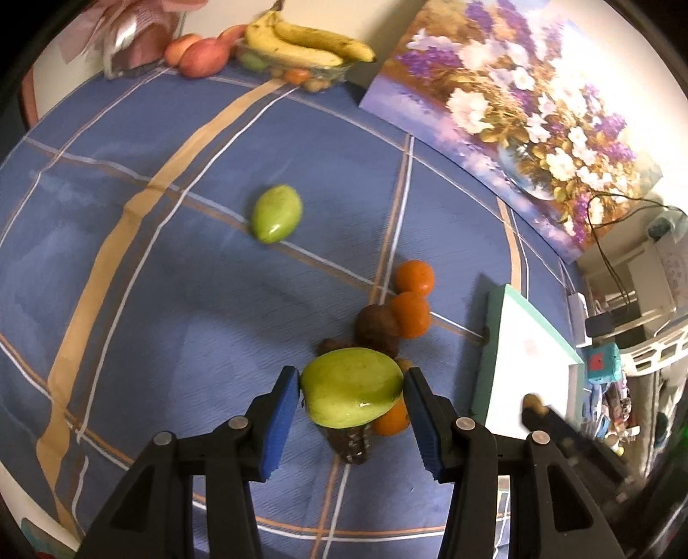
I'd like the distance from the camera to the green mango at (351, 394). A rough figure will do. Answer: Around 0.10 m.
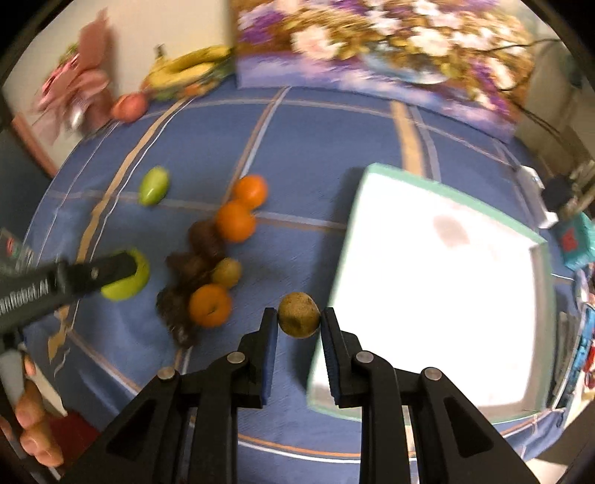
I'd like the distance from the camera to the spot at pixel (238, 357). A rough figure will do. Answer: Around 0.07 m.
